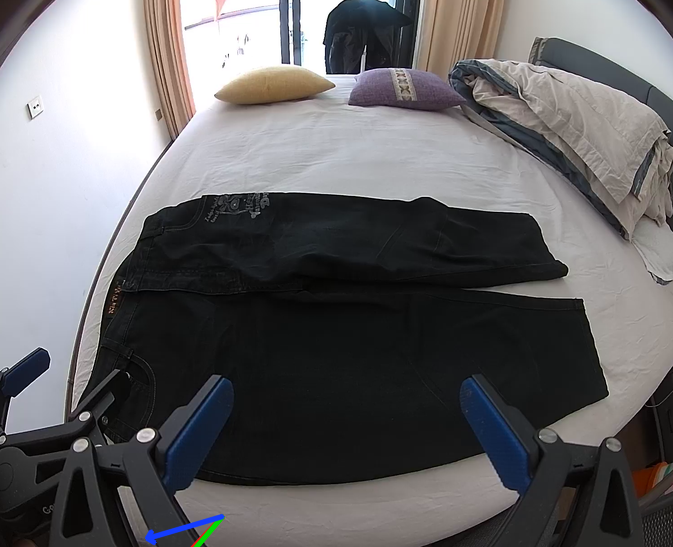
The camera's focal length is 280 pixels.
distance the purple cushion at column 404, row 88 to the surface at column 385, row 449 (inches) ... 41
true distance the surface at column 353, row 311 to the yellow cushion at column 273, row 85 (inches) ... 34
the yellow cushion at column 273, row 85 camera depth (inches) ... 31
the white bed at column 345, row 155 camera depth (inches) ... 23
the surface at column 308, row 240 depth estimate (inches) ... 14
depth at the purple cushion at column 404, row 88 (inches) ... 32
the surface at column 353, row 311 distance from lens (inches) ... 12
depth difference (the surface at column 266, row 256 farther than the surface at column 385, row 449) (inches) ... 5
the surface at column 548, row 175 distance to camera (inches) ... 26
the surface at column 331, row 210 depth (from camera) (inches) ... 17
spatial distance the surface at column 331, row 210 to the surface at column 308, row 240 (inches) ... 3
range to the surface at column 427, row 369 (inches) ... 11
